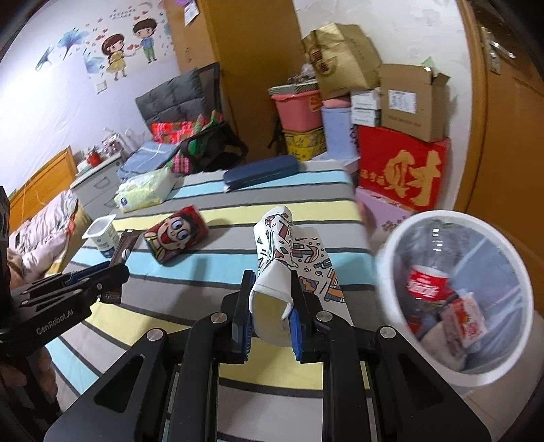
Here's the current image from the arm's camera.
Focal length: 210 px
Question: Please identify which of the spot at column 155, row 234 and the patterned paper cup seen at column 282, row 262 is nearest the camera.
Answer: the patterned paper cup seen at column 282, row 262

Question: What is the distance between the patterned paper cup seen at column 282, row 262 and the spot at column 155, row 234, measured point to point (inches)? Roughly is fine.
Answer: 8 in

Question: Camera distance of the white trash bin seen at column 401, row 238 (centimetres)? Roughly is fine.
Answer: 21 cm

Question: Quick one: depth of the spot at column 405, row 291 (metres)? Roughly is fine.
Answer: 0.22 m

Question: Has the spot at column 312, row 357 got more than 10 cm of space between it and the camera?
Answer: no

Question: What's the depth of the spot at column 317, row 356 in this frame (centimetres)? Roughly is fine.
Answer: 6 cm

